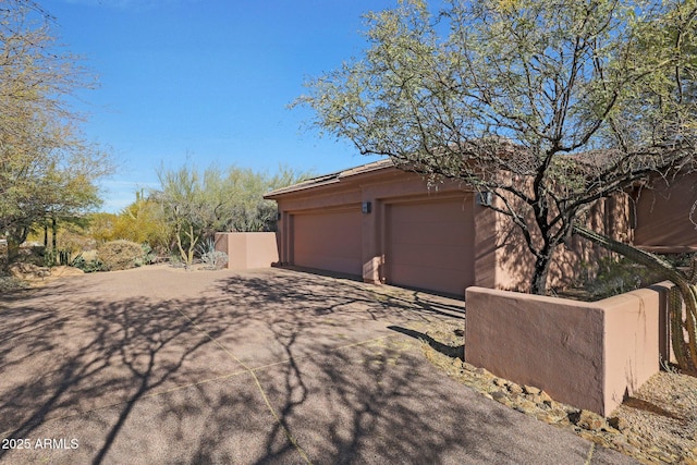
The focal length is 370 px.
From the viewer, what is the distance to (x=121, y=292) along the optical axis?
9.39 meters

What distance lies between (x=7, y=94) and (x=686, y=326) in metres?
9.29

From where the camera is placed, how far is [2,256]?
12.9 meters

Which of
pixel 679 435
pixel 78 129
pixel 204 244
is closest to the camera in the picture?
pixel 679 435

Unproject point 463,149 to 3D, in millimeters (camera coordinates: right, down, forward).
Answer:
(1619, -1167, 5270)

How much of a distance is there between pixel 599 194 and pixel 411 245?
5.39 metres

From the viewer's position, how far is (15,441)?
114 inches

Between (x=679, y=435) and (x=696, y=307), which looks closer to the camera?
(x=679, y=435)

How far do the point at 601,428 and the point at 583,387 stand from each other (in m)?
0.35

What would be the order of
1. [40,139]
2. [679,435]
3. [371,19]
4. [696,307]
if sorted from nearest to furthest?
[679,435] < [696,307] < [371,19] < [40,139]

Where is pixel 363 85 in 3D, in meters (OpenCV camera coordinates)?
(0.21, -2.09, 5.31)

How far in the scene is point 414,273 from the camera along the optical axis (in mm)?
9688

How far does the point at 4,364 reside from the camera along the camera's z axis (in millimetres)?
4449

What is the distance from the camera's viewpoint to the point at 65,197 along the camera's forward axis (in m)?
11.9

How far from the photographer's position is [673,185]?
32.6 ft

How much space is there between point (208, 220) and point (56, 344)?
41.1 ft

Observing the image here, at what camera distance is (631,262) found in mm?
9445

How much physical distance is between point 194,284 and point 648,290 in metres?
10.1

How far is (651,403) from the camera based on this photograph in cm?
348

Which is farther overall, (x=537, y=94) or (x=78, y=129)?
(x=78, y=129)

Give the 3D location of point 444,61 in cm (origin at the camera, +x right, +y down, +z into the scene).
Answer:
(120, -212, 464)

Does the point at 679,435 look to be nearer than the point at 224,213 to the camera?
Yes

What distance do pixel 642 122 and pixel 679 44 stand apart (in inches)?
37.4
